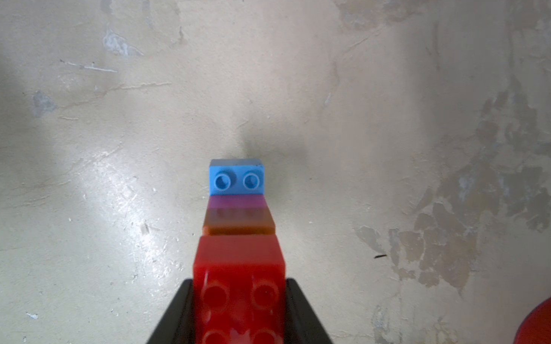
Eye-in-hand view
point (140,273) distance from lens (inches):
8.2
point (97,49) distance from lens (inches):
6.4
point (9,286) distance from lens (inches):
7.4
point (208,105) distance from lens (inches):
7.4
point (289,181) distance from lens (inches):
8.4
